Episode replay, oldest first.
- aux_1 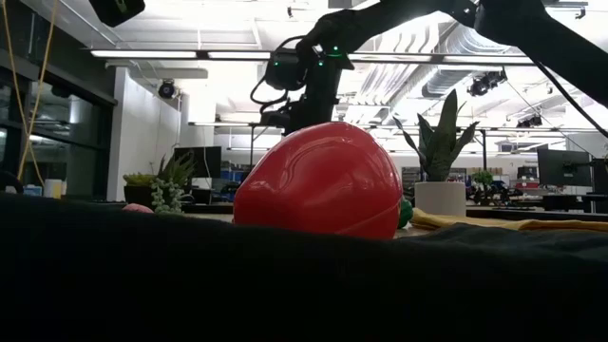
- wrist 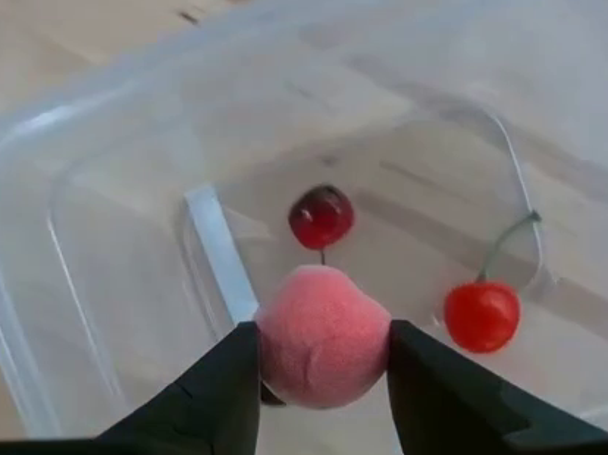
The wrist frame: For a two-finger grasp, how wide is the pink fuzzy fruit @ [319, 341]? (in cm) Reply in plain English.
Close to 2.7 centimeters.
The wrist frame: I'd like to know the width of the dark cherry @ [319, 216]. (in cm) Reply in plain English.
That'd be about 2.4 centimeters.
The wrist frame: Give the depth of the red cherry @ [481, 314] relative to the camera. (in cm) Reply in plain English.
Somewhere near 16.2 centimeters.
